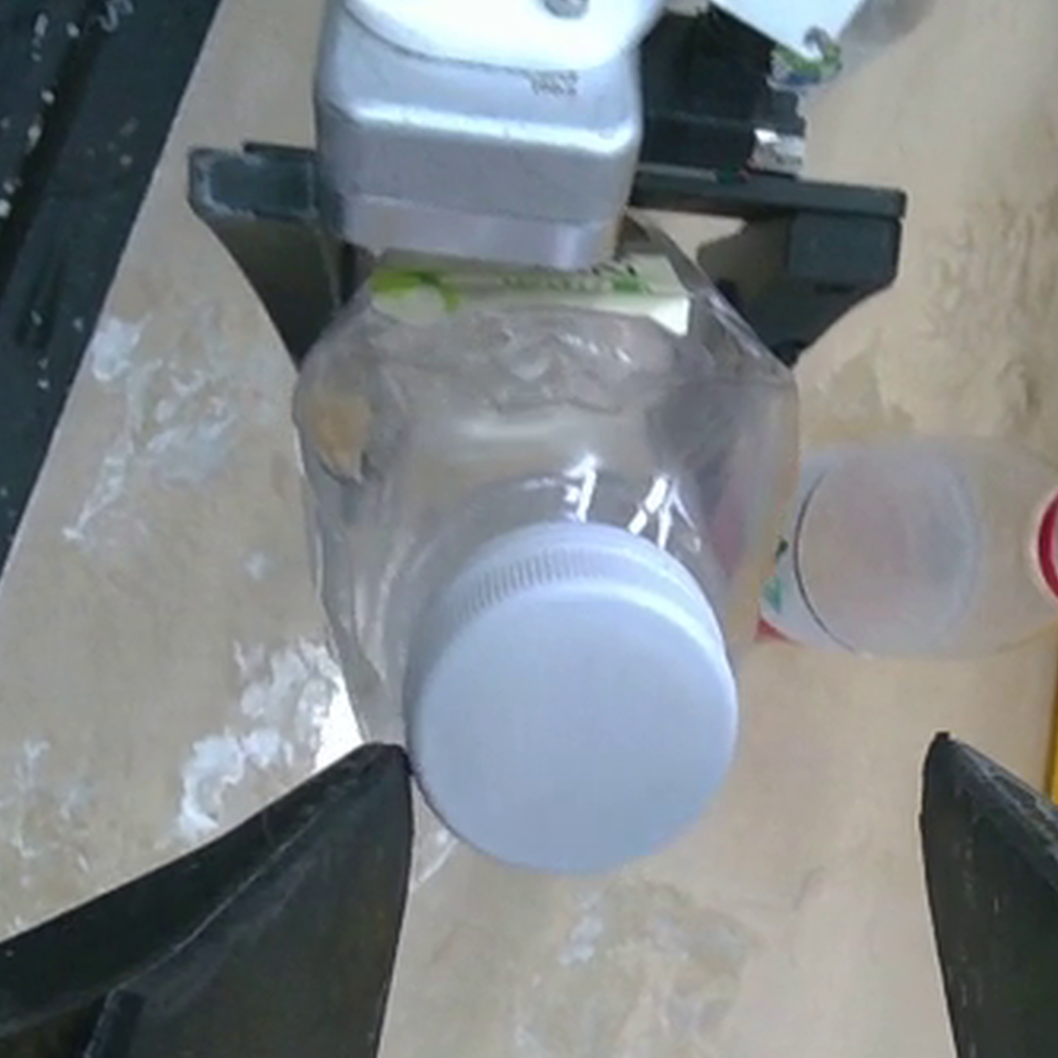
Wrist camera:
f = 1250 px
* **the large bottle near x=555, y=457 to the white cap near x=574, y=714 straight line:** 54 millimetres.
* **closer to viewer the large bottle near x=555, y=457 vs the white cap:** The white cap.
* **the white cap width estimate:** 38 millimetres.
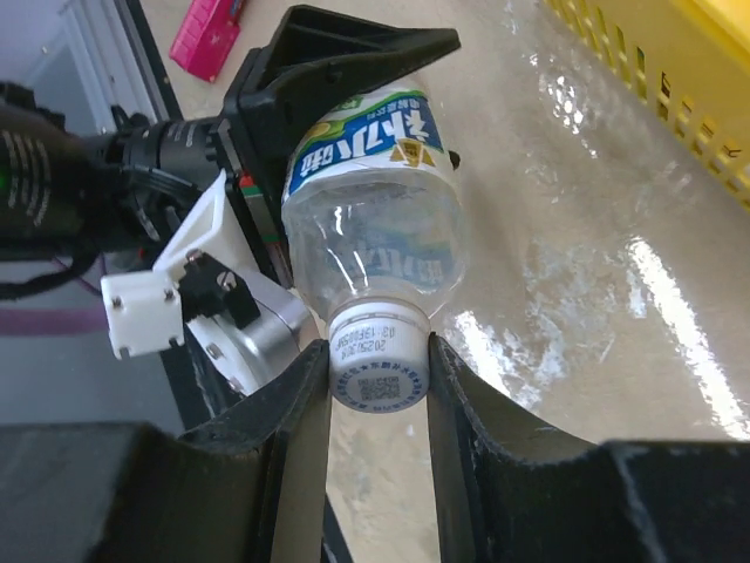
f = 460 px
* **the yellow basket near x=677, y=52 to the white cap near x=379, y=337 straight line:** 162 millimetres.
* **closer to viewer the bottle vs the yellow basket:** The bottle.
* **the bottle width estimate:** 60 millimetres.
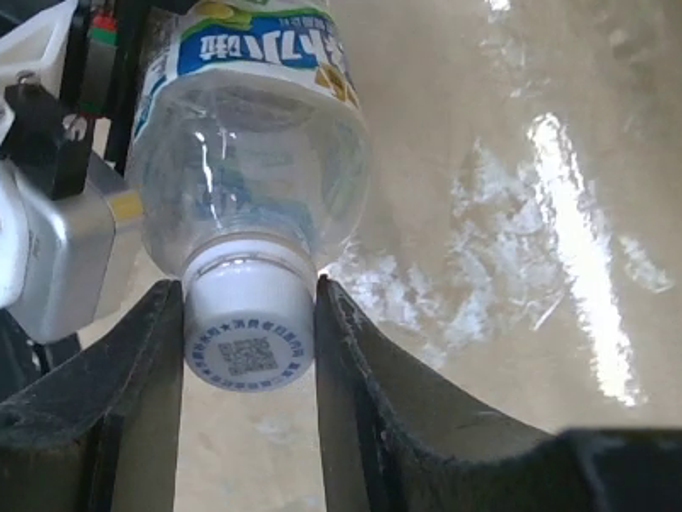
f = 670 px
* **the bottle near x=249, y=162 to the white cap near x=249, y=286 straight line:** 39 millimetres.
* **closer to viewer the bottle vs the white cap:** The white cap.
